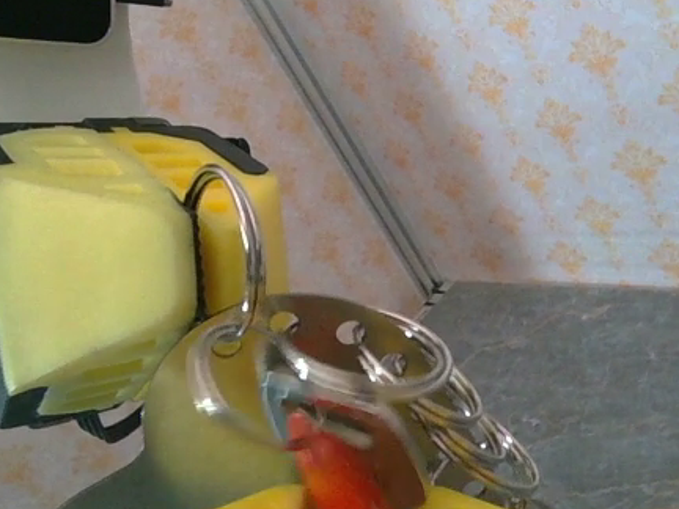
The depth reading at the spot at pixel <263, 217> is 10.7 centimetres.
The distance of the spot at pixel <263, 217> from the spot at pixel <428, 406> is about 4.4 centimetres.
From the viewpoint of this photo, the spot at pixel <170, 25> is 81.4 centimetres away.
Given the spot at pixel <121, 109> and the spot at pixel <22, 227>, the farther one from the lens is the spot at pixel <121, 109>.
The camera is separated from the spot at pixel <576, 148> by 66.5 centimetres.
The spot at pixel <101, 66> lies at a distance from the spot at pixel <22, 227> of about 7.9 centimetres.
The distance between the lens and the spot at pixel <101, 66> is 15.5 centimetres.
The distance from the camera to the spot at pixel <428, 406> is 8.4 centimetres.
